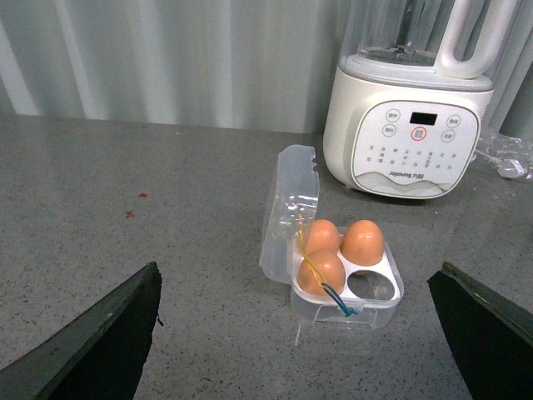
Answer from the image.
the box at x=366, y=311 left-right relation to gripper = right
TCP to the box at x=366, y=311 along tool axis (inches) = 5.1
